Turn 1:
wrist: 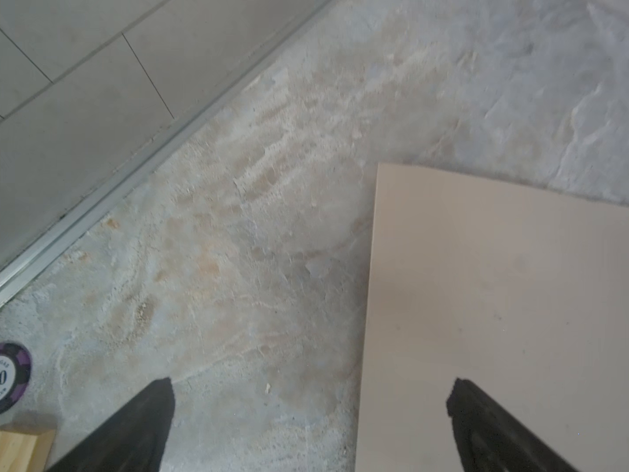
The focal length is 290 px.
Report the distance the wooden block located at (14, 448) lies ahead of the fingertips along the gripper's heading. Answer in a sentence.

Only counting the approach direction, the wooden block located at (14, 448) is forward of the fingertip plane by 3.6 centimeters.

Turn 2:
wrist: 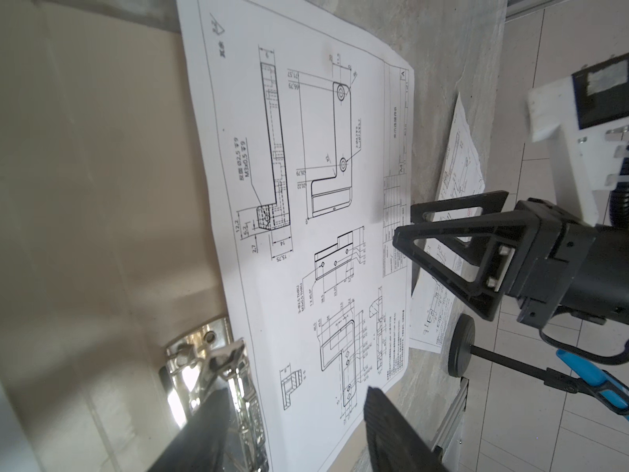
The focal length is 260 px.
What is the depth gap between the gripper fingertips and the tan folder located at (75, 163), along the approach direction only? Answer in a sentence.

Along the tool axis, the tan folder located at (75, 163) sits beyond the tool tip by 2.3 centimeters.

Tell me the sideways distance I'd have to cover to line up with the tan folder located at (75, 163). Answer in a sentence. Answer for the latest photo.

The left/right displacement of the tan folder located at (75, 163) relative to the tool tip is 6.8 centimeters to the left.

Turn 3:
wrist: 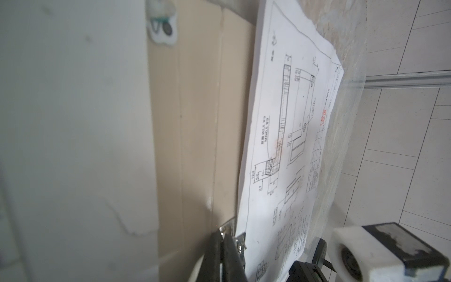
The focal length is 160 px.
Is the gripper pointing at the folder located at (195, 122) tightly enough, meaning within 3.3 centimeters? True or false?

False.

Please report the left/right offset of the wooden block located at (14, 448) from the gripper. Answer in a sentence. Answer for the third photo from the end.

The horizontal offset in the image from the tool tip to the wooden block located at (14, 448) is 16.8 centimeters to the left.

